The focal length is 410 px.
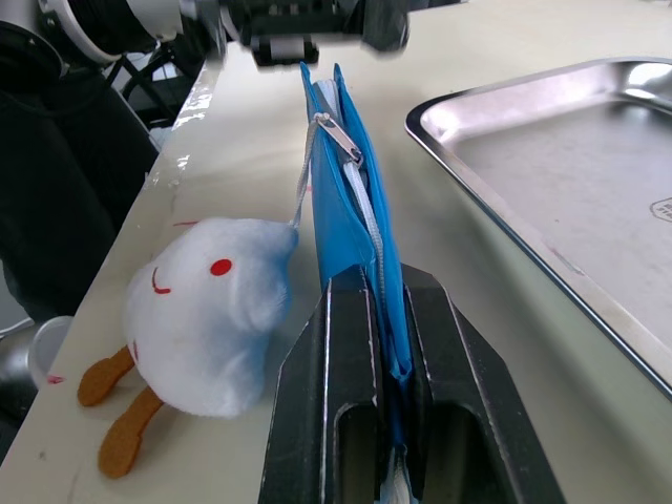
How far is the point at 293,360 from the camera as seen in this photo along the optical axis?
6.4 centimetres

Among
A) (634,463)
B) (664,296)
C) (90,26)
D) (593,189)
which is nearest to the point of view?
(634,463)

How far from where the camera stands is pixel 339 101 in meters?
0.139

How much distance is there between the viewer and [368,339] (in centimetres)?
6.4

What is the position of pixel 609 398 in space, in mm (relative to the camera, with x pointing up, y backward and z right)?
(-48, -130, 88)

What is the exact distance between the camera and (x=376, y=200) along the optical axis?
0.095 m

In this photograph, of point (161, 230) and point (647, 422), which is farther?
point (161, 230)

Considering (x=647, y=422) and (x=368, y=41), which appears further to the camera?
(x=368, y=41)

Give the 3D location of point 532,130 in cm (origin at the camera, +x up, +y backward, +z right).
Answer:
(8.2, -28.1, 13.6)

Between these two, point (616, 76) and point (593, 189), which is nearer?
point (593, 189)

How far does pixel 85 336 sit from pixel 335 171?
0.496 feet

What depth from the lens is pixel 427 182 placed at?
248 millimetres

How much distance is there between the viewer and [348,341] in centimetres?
6.4

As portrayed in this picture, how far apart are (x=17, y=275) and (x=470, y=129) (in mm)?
710

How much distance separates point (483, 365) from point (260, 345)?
0.096m

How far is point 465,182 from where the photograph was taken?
0.213 metres

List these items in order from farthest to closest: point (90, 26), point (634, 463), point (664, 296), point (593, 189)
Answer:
1. point (90, 26)
2. point (593, 189)
3. point (664, 296)
4. point (634, 463)

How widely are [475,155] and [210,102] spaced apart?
0.985ft

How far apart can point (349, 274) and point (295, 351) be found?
0.076ft

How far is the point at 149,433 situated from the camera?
0.483 ft

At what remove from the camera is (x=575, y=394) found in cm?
13.3

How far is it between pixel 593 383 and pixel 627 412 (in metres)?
0.012

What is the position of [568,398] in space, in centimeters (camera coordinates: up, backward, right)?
(-4.8, -13.2, 7.6)
